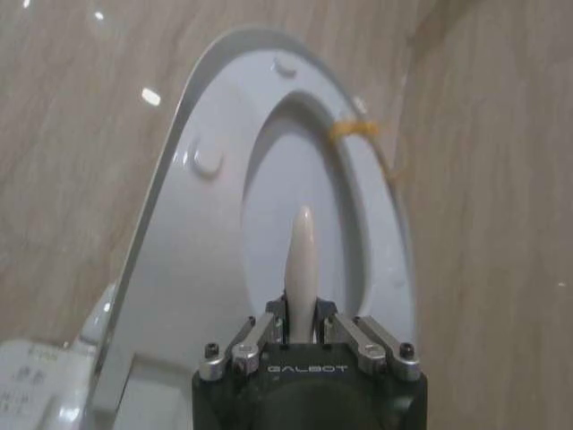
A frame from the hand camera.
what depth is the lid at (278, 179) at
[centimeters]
44.0 cm, roughly.

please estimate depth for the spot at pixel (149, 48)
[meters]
Estimated at 0.626 m.

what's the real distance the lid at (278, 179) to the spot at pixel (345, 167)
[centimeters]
Estimated: 11.3 cm.

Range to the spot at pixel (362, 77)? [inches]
It's 37.3 in away.

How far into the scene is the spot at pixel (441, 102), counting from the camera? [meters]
Looks like 0.894 m.

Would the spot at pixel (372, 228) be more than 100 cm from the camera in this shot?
no

